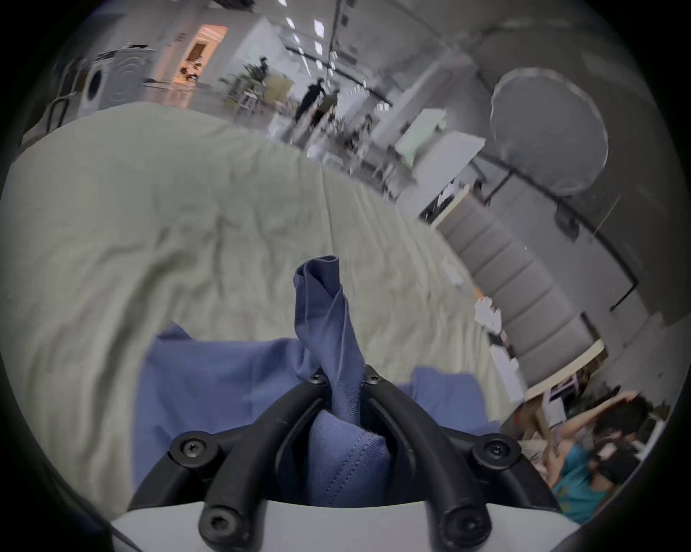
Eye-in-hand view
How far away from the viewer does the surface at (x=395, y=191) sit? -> Roughly 364.0 cm.
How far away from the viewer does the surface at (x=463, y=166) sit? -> Roughly 223.2 cm.
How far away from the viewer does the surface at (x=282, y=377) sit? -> Roughly 15.9 cm.
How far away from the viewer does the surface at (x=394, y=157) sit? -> Roughly 323.5 cm.
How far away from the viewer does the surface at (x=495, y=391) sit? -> Roughly 39.5 cm.
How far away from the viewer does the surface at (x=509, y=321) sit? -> Roughly 70.9 cm.
